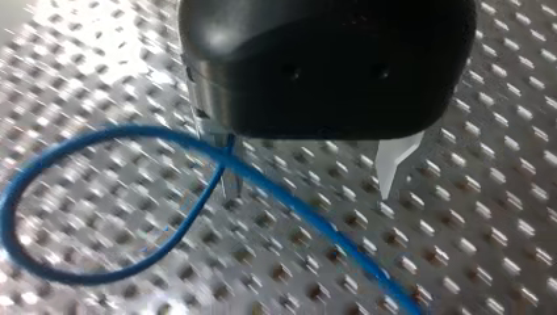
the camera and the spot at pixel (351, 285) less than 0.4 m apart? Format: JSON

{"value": true}

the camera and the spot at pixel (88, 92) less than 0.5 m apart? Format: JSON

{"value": true}

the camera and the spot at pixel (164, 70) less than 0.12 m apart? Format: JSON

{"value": false}

